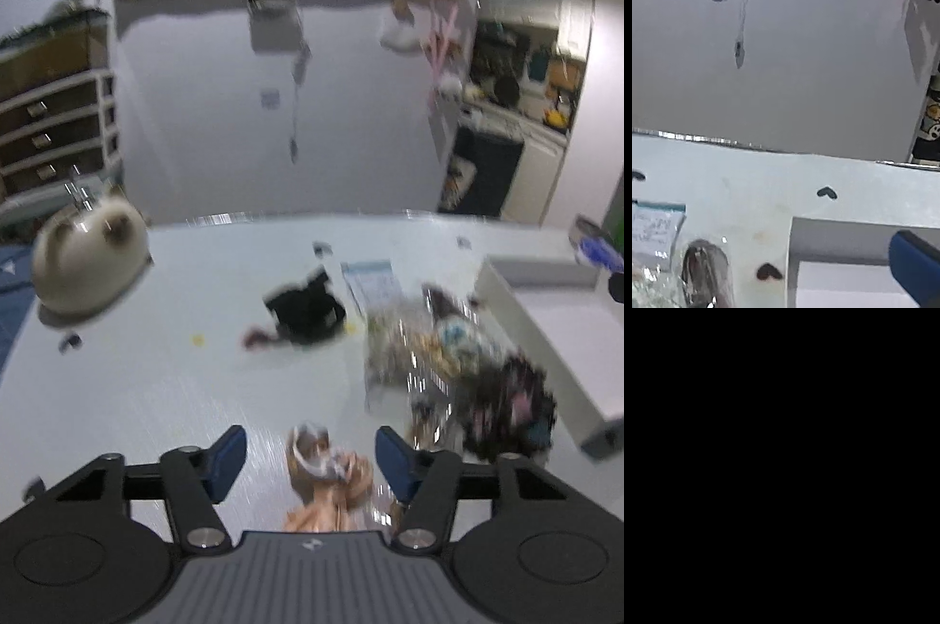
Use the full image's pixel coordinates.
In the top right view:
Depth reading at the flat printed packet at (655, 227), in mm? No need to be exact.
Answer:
Along the camera's viewing axis, the flat printed packet at (655, 227) is 435 mm out.
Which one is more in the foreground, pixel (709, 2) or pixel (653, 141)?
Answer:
Pixel (709, 2) and pixel (653, 141) differ in depth, and the closer of them is pixel (653, 141).
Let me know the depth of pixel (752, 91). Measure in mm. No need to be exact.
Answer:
The camera is separated from pixel (752, 91) by 1230 mm.
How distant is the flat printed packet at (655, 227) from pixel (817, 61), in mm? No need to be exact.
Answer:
The direct distance between pixel (817, 61) and the flat printed packet at (655, 227) works out to 863 mm.
